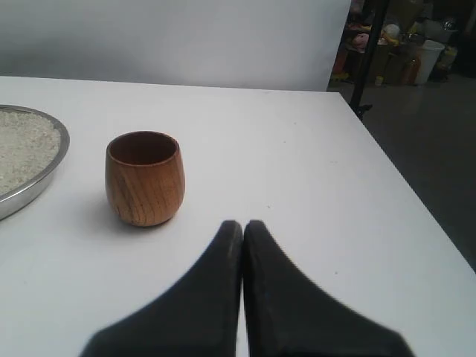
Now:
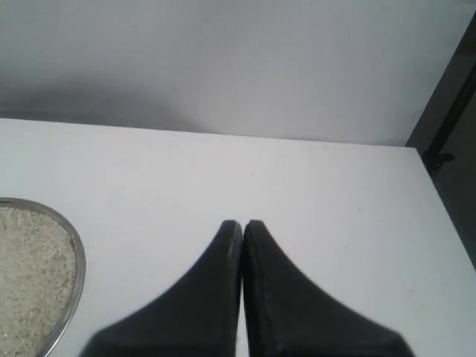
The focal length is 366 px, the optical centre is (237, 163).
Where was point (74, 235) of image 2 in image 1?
[57, 123]
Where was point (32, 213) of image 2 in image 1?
[18, 114]
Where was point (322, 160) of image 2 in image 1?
[264, 98]
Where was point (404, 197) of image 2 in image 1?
[330, 116]
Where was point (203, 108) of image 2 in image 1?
[162, 64]
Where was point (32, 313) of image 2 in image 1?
[23, 167]
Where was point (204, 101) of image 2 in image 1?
[163, 57]
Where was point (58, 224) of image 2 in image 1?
[42, 117]
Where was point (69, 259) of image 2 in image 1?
[54, 135]
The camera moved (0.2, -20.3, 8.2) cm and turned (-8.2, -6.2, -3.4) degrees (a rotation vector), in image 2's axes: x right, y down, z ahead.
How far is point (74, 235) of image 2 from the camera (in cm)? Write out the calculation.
In image 1: (57, 123)
Lens distortion: small
Corrected for the turn = (57, 123) rotated by (8.2, 6.2, 3.4) degrees = (104, 62)
Disparity in y = 62 − 235 = -173 px
Pixels from centre = 62 − 163 = -101 px
Depth = (focal length × move down − pixels from centre × move ahead) ÷ disparity = (366 × (-20.3) − (-101) × 8.2) ÷ (-173) = (-7429.8 − (-828.2)) ÷ (-173) = -6601.6 ÷ (-173) = 38.2 cm
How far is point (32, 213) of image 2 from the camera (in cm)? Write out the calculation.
In image 1: (18, 114)
Lens distortion: small
Corrected for the turn = (18, 114) rotated by (8.2, 6.2, 3.4) degrees = (68, 52)
Disparity in y = 52 − 213 = -161 px
Pixels from centre = 52 − 163 = -111 px
Depth = (focal length × move down − pixels from centre × move ahead) ÷ disparity = (366 × (-20.3) − (-111) × 8.2) ÷ (-161) = (-7429.8 − (-910.2)) ÷ (-161) = -6519.6 ÷ (-161) = 40.5 cm
